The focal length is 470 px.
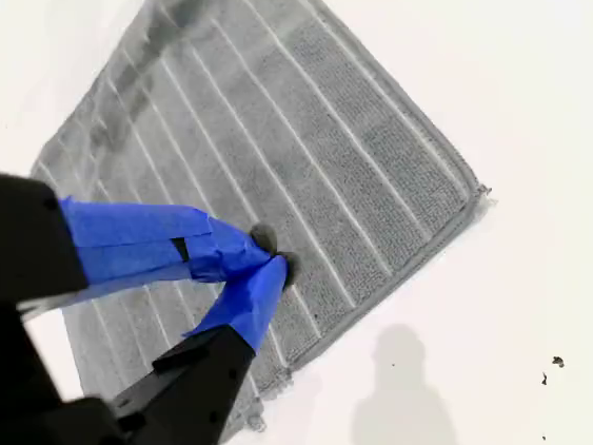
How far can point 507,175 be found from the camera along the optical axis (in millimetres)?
198

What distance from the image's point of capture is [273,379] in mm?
254

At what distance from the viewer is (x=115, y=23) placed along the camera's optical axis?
1.418ft

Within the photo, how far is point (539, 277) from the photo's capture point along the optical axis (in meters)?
0.185

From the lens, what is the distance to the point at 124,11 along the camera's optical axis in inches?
16.73

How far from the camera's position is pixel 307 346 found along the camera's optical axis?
0.244 metres

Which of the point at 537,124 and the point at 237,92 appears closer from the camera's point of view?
the point at 537,124

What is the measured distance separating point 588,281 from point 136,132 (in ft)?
1.052

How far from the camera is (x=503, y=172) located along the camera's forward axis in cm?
19.9

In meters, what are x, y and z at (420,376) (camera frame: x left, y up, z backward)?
(-0.054, -0.067, -0.208)

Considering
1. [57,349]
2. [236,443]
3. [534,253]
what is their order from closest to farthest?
[534,253], [236,443], [57,349]

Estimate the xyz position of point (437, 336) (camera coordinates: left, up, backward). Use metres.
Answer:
(-0.061, -0.050, -0.206)

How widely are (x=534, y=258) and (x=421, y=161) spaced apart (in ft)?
0.214

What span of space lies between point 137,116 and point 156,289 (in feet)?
0.466

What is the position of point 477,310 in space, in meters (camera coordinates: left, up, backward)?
(-0.076, -0.037, -0.197)

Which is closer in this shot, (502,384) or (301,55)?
(502,384)

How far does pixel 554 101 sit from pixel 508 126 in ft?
0.064

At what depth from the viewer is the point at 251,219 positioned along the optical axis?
283 millimetres

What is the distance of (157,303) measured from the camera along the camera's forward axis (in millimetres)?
322

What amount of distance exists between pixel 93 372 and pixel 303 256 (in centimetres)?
20.3

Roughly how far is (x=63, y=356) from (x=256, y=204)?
22.1 cm

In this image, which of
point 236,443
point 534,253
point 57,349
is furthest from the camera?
point 57,349

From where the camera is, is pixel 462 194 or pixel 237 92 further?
pixel 237 92
